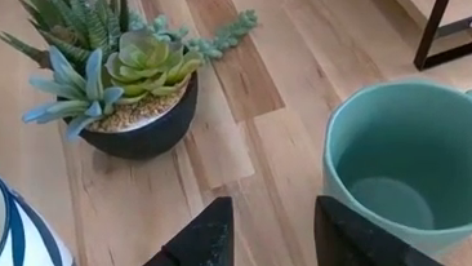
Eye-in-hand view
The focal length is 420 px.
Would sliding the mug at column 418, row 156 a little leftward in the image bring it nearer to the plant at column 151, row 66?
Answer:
yes
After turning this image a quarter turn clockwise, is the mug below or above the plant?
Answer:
below
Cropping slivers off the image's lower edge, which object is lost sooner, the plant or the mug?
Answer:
the mug
